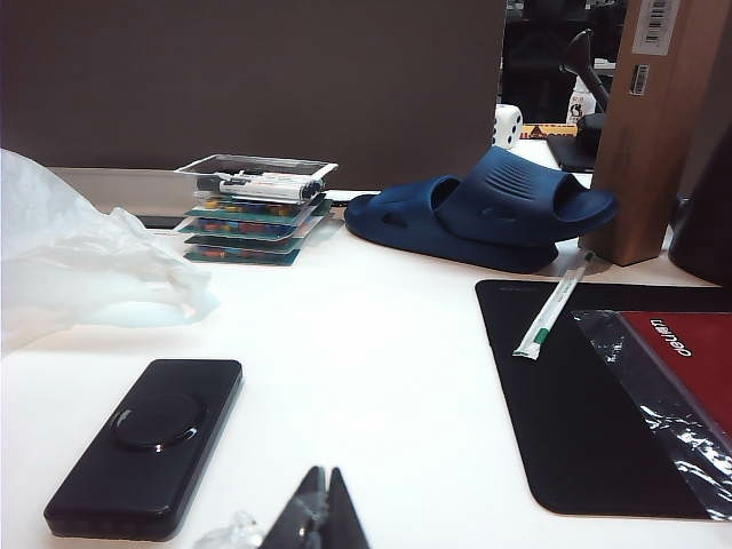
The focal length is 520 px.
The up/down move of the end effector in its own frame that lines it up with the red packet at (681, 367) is 19.2 centimetres down.
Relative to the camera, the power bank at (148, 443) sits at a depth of 30.9 centimetres.
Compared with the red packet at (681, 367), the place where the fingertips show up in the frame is lower.
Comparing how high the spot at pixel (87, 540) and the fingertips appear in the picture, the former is lower.
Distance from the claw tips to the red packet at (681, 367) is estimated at 39.7 centimetres.
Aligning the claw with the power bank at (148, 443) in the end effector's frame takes 12.7 centimetres to the left and 16.5 centimetres down.
